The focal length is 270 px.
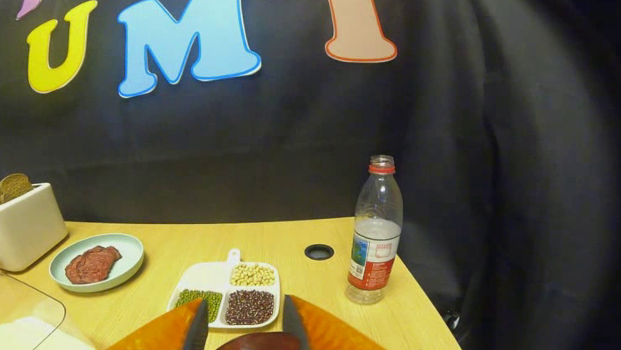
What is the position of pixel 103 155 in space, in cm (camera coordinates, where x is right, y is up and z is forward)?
(-50.0, 6.2, 51.3)

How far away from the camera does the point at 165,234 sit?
20.76 inches

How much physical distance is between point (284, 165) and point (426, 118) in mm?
338

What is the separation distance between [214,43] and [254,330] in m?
0.577

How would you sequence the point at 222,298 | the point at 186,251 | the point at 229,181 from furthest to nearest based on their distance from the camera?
the point at 229,181, the point at 186,251, the point at 222,298

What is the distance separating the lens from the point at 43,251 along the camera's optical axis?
35.0 centimetres

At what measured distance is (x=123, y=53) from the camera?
45.5 cm

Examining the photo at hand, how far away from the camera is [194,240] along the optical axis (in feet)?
1.677

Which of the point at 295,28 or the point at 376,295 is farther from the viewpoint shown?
the point at 295,28

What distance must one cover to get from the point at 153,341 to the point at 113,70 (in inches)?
26.33

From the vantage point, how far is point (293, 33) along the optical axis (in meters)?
0.467

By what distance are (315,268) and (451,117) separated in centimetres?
45.5

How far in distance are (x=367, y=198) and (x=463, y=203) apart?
1.307ft

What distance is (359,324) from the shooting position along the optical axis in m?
0.297

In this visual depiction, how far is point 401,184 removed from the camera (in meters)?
0.592

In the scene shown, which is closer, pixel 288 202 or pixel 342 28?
pixel 342 28

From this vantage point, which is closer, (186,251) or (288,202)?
(186,251)

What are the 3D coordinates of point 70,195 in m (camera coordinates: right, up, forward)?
(-0.664, -0.060, 0.525)

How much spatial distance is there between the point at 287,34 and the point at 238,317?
21.98 inches

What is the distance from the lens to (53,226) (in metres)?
0.403

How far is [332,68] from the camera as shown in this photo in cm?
49.5

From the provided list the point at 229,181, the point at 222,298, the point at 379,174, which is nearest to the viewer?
the point at 379,174

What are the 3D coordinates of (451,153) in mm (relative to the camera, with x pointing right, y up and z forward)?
(325, 58, 549)
